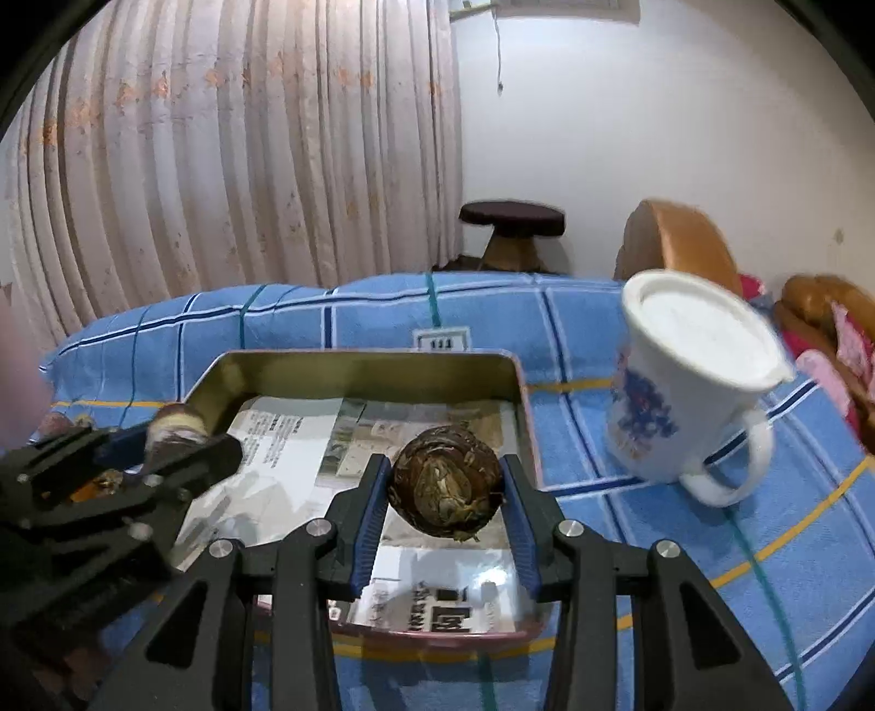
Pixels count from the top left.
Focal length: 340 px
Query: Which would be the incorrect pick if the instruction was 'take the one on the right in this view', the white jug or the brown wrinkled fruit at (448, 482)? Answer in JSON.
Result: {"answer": "the brown wrinkled fruit"}
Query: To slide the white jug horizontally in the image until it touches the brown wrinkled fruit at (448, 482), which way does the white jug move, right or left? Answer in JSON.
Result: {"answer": "left"}
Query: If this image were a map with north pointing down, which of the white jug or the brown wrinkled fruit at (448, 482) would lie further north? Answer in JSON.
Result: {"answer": "the brown wrinkled fruit"}
